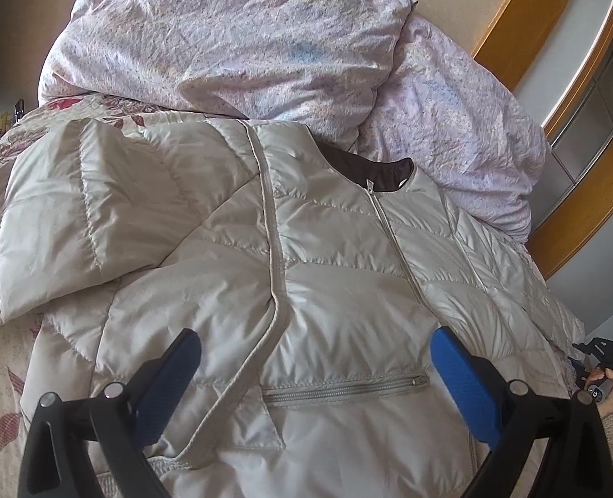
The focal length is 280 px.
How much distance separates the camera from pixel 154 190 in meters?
0.206

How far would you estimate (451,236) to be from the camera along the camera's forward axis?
38.4 cm

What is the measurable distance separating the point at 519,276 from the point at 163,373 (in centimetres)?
50.9

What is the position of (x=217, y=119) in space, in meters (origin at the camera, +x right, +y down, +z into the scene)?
(-0.114, -0.164, 0.312)

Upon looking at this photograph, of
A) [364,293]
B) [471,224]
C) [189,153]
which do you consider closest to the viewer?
[364,293]

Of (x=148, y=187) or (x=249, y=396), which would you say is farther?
(x=148, y=187)

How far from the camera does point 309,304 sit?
0.177 meters

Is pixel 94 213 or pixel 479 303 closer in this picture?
pixel 94 213

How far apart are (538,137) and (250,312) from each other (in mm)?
790

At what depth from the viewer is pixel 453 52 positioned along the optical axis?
39.0cm

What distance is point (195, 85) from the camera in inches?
12.92

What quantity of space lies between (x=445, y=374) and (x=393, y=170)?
401 millimetres

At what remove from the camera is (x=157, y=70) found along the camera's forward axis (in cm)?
30.0

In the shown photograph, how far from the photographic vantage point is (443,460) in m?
0.124

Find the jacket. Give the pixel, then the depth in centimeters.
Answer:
(319,303), 17.9 centimeters

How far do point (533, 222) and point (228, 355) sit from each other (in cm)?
186.8

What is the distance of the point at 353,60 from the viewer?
0.368 m

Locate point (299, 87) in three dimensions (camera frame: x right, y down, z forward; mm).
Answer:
(-12, -240, 360)
